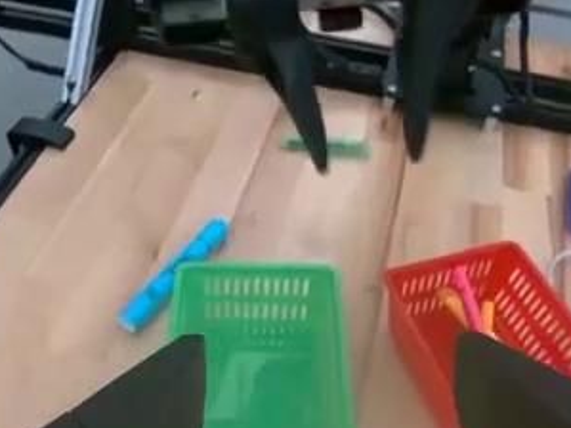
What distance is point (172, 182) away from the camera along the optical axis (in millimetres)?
568

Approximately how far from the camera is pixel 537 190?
1.936 ft

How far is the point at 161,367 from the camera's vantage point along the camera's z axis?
0.09 meters

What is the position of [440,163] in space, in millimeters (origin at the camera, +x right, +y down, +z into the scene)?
(150, -48, 608)

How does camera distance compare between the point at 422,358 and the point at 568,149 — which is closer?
the point at 422,358

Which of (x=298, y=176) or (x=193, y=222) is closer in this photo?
(x=193, y=222)

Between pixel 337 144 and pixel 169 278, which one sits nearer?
pixel 169 278

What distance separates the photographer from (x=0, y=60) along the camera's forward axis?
2.12m

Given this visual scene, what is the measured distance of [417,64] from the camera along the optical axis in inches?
10.73

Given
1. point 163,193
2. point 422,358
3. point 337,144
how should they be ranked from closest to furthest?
point 422,358
point 163,193
point 337,144

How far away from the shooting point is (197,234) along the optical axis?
0.51 meters

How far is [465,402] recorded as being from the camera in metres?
0.10

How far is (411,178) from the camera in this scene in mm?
590

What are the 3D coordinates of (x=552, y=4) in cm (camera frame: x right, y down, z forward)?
(108.4, -84.6, 257.6)

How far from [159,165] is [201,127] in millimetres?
69

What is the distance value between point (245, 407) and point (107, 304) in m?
0.14

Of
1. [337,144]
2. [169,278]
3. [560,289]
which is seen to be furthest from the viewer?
[337,144]

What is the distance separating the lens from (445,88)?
658mm

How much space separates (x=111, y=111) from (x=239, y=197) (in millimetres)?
178

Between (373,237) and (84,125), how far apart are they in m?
0.31

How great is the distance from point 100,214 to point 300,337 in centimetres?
20.9

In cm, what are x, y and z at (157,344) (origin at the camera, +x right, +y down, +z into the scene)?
(-9.4, 9.6, 44.7)

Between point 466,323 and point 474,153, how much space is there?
0.23 meters
